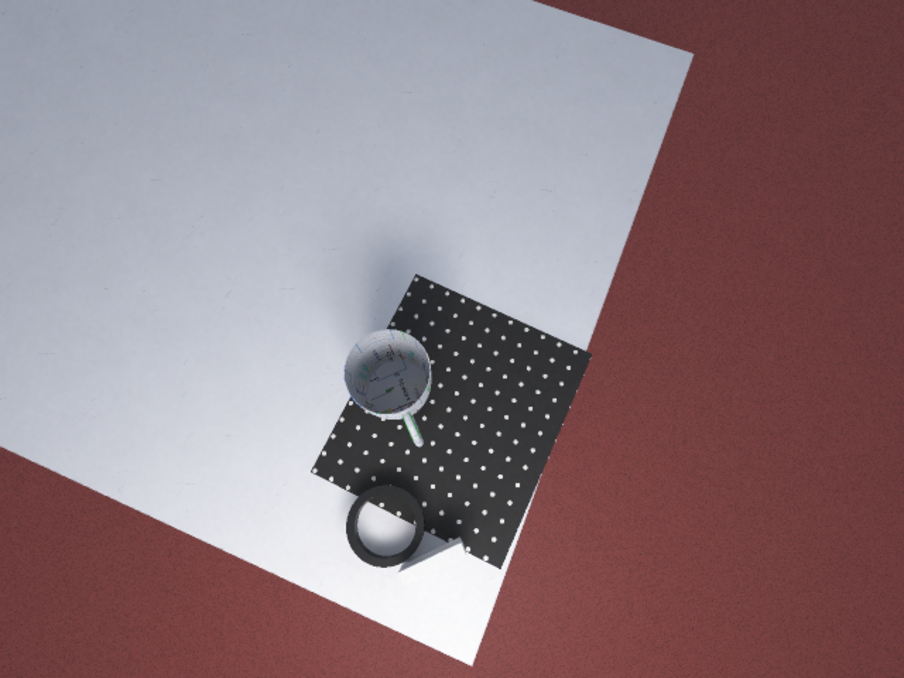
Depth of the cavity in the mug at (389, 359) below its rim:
12.2 centimetres
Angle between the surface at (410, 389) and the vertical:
90 deg
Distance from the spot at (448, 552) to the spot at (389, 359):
25.7 centimetres
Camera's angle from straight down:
15 deg
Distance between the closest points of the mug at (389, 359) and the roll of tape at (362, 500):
6.1 centimetres
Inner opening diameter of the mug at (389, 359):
9.6 centimetres
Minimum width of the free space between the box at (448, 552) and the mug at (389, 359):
11.9 centimetres
